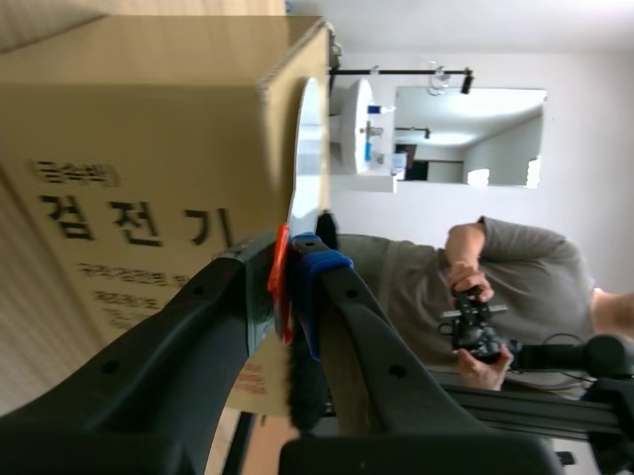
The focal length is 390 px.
Input: Next: the white disc at 308,148 or pixel 138,300, which is closer to the camera?
Output: the white disc at 308,148
Input: Next: pixel 576,408 or the box at 130,148, which is closer to the camera?
Output: the box at 130,148
Input: Next: pixel 190,298 or pixel 545,194, which is closer to the camera?
Output: pixel 190,298
Input: Next: pixel 488,422 or pixel 83,308, which is closer to the camera?
Output: pixel 83,308
Input: How far away does pixel 608,25 sit from the point where this was shot?
Output: 1852 millimetres
Input: Find the real distance, not the image one, between the white disc at 308,148 and the box at 130,148.
Output: 55 millimetres
